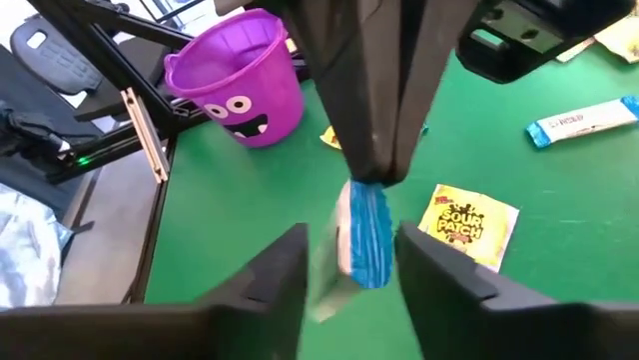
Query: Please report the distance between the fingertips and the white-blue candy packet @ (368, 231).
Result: 2.4 centimetres
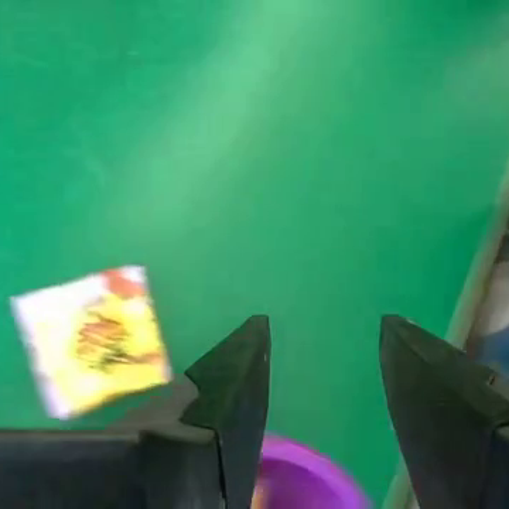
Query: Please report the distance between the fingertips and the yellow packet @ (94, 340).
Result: 24.9 centimetres
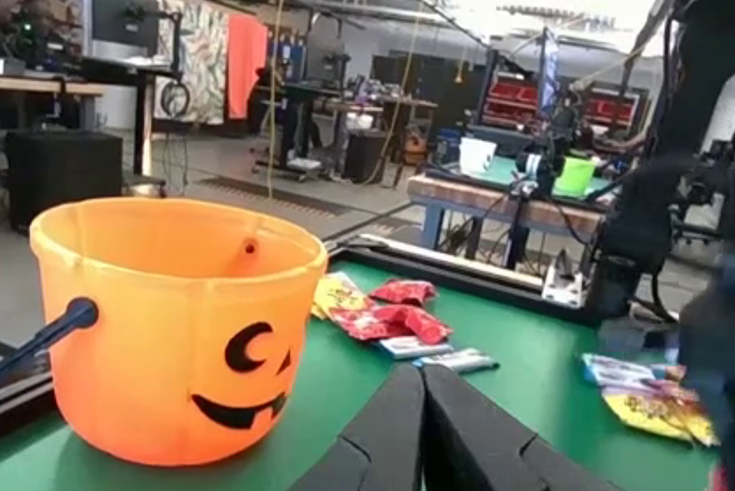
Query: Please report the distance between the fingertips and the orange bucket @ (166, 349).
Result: 21.8 centimetres
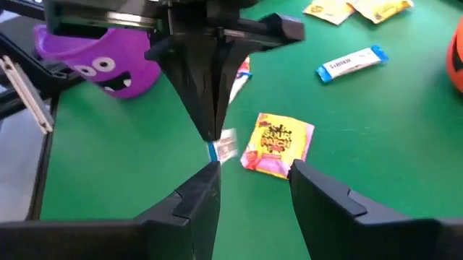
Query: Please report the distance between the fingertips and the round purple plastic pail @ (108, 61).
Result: 32.2 centimetres
